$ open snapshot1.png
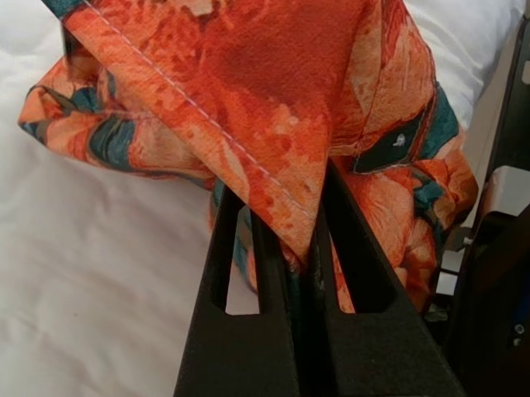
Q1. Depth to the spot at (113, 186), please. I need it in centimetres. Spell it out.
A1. Forty-one centimetres.

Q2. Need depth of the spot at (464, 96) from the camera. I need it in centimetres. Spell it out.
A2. Fifty-one centimetres.

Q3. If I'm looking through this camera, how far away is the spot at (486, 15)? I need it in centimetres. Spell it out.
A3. Fifty-five centimetres.

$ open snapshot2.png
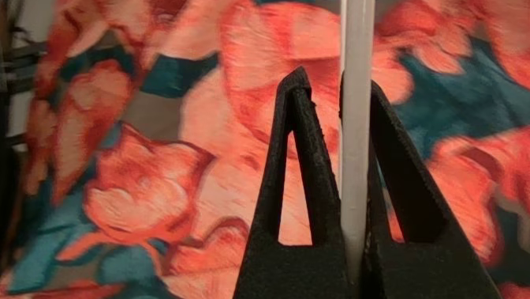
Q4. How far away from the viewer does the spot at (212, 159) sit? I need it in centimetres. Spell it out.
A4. Thirty centimetres.

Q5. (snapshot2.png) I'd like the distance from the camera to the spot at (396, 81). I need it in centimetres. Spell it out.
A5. Twenty-eight centimetres.

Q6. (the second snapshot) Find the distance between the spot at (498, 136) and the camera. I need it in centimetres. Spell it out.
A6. Twenty-six centimetres.

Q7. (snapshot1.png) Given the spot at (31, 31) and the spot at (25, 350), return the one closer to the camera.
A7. The spot at (25, 350).

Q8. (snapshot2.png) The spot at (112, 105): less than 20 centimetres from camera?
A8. No.

